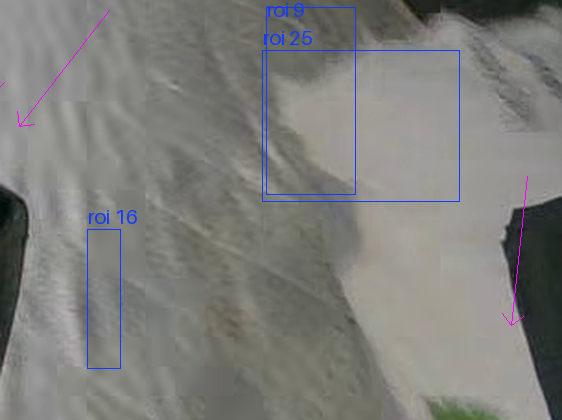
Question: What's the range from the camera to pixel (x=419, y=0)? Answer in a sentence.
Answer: The range from the camera to pixel (x=419, y=0) is 111.5 cm.

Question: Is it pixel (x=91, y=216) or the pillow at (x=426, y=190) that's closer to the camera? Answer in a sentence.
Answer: When pixel (x=91, y=216) and the pillow at (x=426, y=190) are compared by distance to the camera, the closer is the pillow at (x=426, y=190).

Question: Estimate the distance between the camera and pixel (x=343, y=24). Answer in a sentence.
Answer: Looking through the camera, pixel (x=343, y=24) is about 106.9 cm away.

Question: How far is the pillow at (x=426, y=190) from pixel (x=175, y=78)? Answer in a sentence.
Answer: The actual distance between the pillow at (x=426, y=190) and pixel (x=175, y=78) is close to 42.0 cm.

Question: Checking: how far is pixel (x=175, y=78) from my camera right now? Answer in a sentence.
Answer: In camera coordinates, pixel (x=175, y=78) has a depth of 88.4 cm.

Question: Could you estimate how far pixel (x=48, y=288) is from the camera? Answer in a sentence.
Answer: The distance between the camera and pixel (x=48, y=288) comes out to 58.8 cm.

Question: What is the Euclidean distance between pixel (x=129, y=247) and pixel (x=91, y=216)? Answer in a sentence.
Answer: In the real scene, pixel (x=129, y=247) and pixel (x=91, y=216) are separated by 5.3 cm, point to point.

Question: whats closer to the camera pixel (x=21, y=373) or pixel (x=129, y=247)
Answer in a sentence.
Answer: Comparing how far pixel (x=21, y=373) and pixel (x=129, y=247) are from the camera, the nearer is pixel (x=21, y=373).

